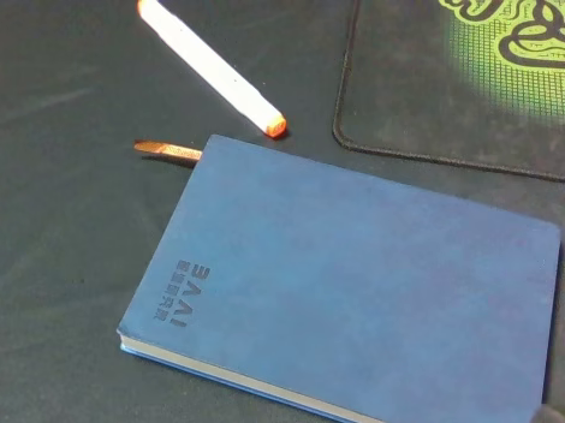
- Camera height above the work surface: 34.8 cm
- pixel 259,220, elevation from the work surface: 1.8 cm
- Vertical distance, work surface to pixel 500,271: 1.6 cm
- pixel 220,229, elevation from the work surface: 1.9 cm
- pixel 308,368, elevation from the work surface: 1.8 cm
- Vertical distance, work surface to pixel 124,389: 0.0 cm
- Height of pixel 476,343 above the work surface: 1.7 cm
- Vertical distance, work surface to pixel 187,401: 0.0 cm
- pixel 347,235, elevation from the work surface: 1.8 cm
